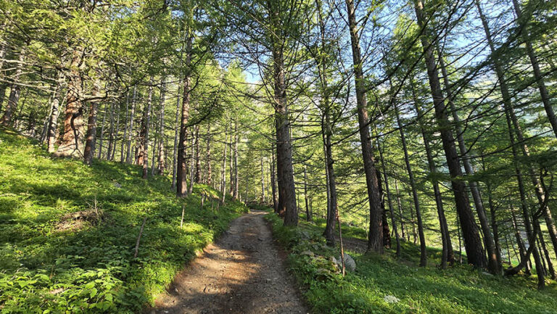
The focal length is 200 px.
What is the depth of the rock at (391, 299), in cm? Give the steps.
Edge pixels: (383, 298), (399, 300)
Physical span ≈ 37.4 cm
Span in pixels = √((399 − 383)² + (300 − 298)²) = 16 px
Depth = focal length × physical span / span in pixels = 200 × 37.4 / 16 = 467.5 cm
